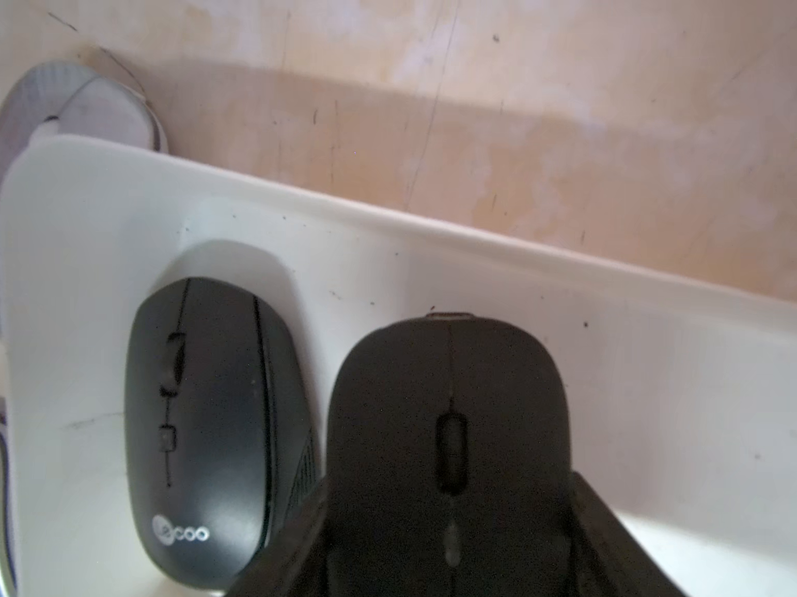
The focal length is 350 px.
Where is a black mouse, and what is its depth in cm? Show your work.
Pixel: (220, 452)
Edges: (125, 439), (310, 426)
Apparent size = √((310 - 125)² + (439 - 426)²) = 185 px
Physical size ≈ 5.4 cm
Depth = focal length · physical size / apparent size = 350 · 5.4 / 185 = 10.2 cm
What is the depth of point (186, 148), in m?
0.120
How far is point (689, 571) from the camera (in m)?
0.103
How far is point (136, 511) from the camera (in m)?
0.106
